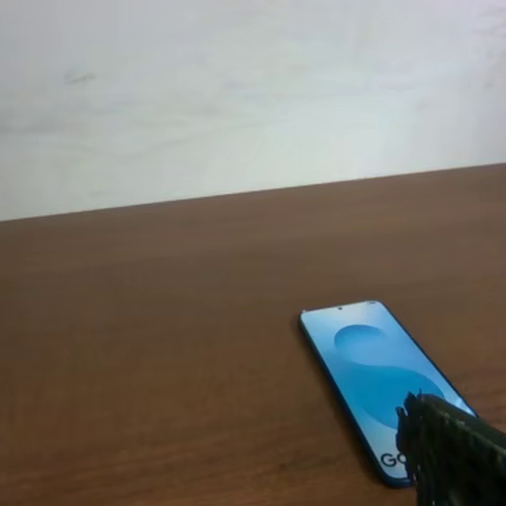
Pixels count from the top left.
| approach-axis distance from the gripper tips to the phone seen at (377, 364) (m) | 0.189 |
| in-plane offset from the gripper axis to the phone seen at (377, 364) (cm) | 12.8 to the right and 14.4 down |
